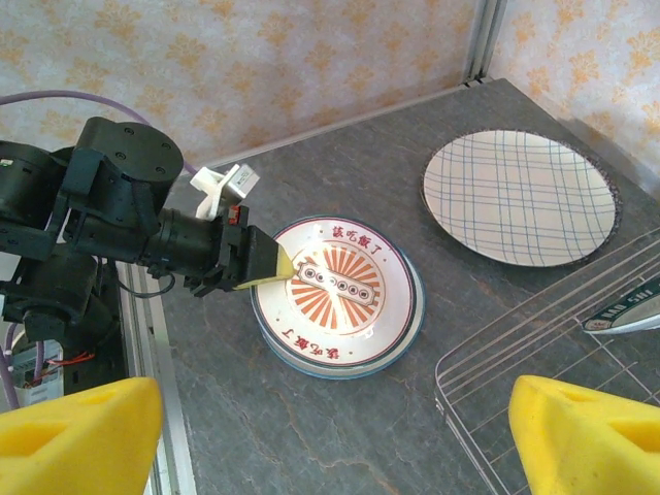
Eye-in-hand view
Prompt: How far off is the surface at 264,305 from whoever took this picture? Report lengths in metres. Answer in JSON.
Response: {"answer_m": 0.41}

Prompt: Distance of the surface at 609,453 from the lens? Report lengths in metres. Answer in JSON.
Response: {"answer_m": 0.06}

Prompt: How much distance separates the camera from the surface at 299,32? Report lengths in metres. Answer in JSON.
Response: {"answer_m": 0.65}

Prompt: camera to the surface at 266,287 distance pls
Report lengths in metres. Answer in JSON.
Response: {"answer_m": 0.42}

Prompt: From this vantage point, how far off is the surface at 83,453? Report lengths in metres. Answer in JSON.
Response: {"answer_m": 0.07}

